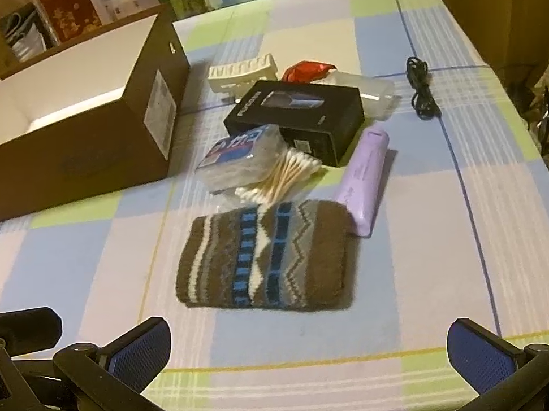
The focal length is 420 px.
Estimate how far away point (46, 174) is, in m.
0.426
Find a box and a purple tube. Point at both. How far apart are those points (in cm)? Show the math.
Box: pixel (79, 123), depth ≈ 38.0 cm
Purple tube: pixel (359, 189), depth ≈ 37.5 cm
Difference in the image plane ≈ 28.8 cm
Depth difference = 38.0 - 37.5 = 0.5 cm
Distance = sqrt(difference in the image plane^2 + depth difference^2) = sqrt(28.8^2 + 0.5^2) = 28.8 cm
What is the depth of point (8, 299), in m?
0.404
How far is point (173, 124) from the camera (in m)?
0.495
